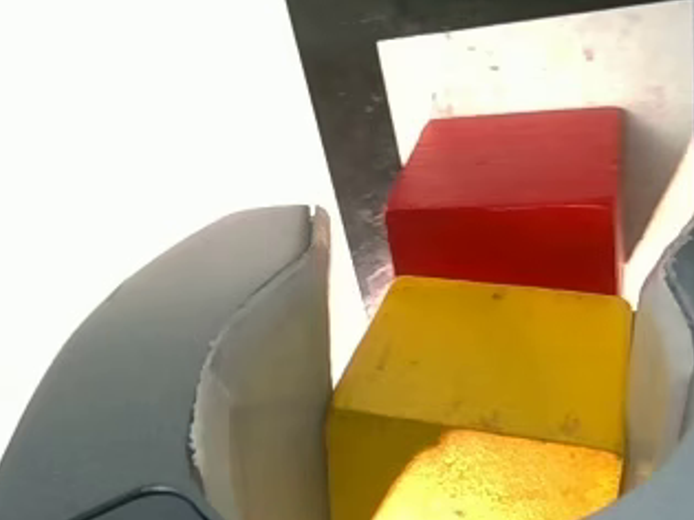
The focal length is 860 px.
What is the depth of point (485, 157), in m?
0.16
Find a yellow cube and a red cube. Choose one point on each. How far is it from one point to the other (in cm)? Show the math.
Yellow cube: pixel (518, 439), depth: about 10.9 cm
Red cube: pixel (503, 197), depth: about 14.5 cm
Offset across the image: about 3.5 cm
Depth offset = 14.5 - 10.9 = 3.6 cm
Total distance = sqrt(offset across the image^2 + depth offset^2) = sqrt(3.5^2 + 3.6^2) = 5.0 cm
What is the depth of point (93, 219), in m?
0.23
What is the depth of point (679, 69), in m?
0.16
